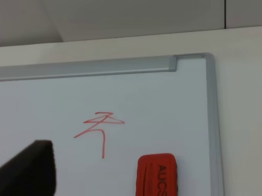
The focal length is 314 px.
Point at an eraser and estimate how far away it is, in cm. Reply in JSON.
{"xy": [157, 177], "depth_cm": 44.9}
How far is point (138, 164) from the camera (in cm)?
47.4
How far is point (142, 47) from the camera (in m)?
0.71
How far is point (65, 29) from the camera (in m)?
0.75
